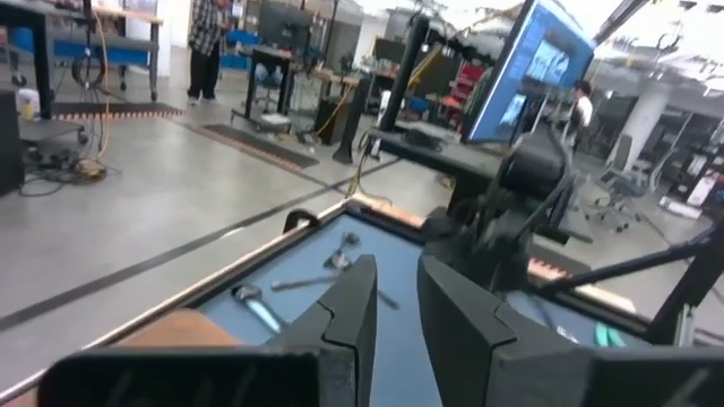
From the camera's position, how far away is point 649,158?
15.724 ft

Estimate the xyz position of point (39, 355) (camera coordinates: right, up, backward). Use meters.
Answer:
(-1.159, -0.527, -1.290)

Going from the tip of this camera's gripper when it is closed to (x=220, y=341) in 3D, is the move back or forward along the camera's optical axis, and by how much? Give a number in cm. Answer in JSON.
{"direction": "forward", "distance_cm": 29.3}

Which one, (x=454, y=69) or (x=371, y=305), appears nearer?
(x=371, y=305)

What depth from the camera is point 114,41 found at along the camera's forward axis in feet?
12.686

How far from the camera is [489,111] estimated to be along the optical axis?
1.038m

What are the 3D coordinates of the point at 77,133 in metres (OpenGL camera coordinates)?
(-2.436, 0.620, -3.068)

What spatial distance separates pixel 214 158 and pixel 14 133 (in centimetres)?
146.5

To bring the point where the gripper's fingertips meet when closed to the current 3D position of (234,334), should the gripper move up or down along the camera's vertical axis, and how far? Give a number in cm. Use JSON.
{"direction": "down", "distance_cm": 15.2}

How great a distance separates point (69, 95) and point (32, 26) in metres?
1.320

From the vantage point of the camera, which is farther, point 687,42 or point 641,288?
point 687,42

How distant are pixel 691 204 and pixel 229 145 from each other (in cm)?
577.2

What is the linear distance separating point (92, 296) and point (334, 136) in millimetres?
3570

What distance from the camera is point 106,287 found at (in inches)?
65.70

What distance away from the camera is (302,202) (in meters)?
3.066

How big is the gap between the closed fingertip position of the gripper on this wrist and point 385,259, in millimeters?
677

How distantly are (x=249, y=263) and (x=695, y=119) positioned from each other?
5.926m

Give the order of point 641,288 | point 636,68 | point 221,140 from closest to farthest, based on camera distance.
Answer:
1. point 641,288
2. point 221,140
3. point 636,68

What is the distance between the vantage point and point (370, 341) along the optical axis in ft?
0.235

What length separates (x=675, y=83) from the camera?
176.40 inches

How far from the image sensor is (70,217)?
207.6 cm

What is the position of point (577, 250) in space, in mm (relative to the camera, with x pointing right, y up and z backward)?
(2017, -411, -3461)

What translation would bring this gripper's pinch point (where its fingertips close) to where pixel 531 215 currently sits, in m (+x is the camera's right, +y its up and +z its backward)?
(0.169, 0.010, -0.286)

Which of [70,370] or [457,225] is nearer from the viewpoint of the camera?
[70,370]

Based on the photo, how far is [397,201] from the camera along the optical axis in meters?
3.495

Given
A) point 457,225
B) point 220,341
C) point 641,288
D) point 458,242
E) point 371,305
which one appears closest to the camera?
point 371,305

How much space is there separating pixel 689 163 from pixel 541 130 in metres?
5.791
